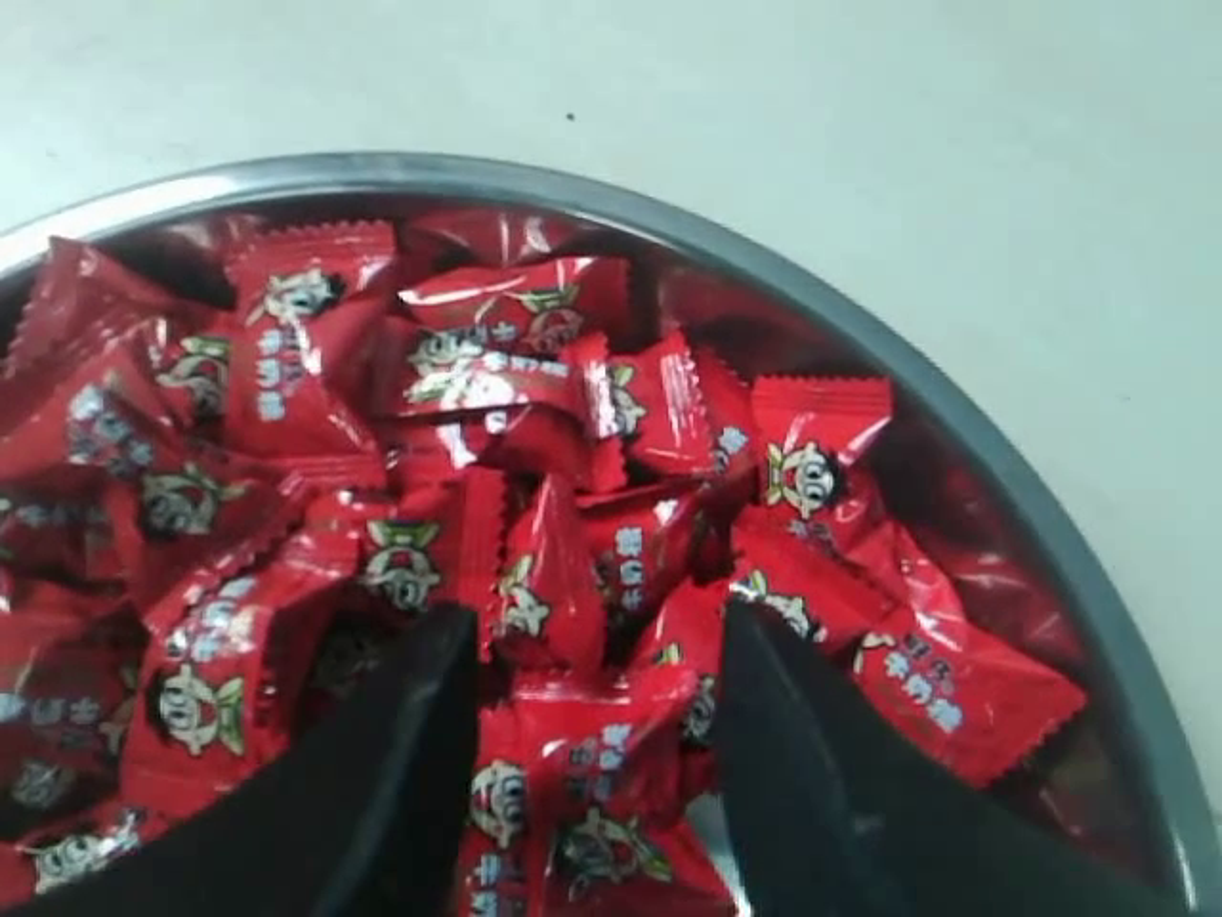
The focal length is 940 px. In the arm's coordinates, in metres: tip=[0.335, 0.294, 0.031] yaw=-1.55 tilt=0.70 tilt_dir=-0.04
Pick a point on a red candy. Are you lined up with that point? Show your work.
Red candy: pixel (545, 616)
Where the gripper would land if lowered vertically: (589, 684)
Error right in the picture ≈ -0.007 m
Error up in the picture ≈ 0.009 m
Picture right, in the arm's axes = (cos(yaw), sin(yaw)) = (cos(-1.55), sin(-1.55)) = (0.021, -1.000)
Picture up, in the arm's axes = (-sin(yaw), cos(yaw)) = (1.000, 0.021)
Move = error right × picture right + error up × picture up = -0.007 × (0.021, -1.000) + 0.009 × (1.000, 0.021) = (0.009, 0.007) m
Goal = tip + move = (0.335, 0.294) + (0.009, 0.007) = (0.344, 0.301) m
Length of the move = √(0.009² + 0.007²) = 0.011 m
Lined up (within 0.02 m)? 0.011 < 0.02, so yes
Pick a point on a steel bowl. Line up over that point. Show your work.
Steel bowl: pixel (1114, 782)
Where the gripper would land if lowered vertically: (589, 684)
Error right in the picture ≈ 0.078 m
Error up in the picture ≈ -0.013 m
Picture right, in the arm's axes = (cos(yaw), sin(yaw)) = (cos(-1.55), sin(-1.55)) = (0.021, -1.000)
Picture up, in the arm's axes = (-sin(yaw), cos(yaw)) = (1.000, 0.021)
Move = error right × picture right + error up × picture up = 0.078 × (0.021, -1.000) + (-0.013) × (1.000, 0.021) = (-0.011, -0.078) m
Goal = tip + move = (0.335, 0.294) + (-0.011, -0.078) = (0.324, 0.216) m
Length of the move = √((-0.011)² + (-0.078)²) = 0.079 m
Lined up to begin with (within 0.02 m)? 0.079 ≥ 0.02, so no
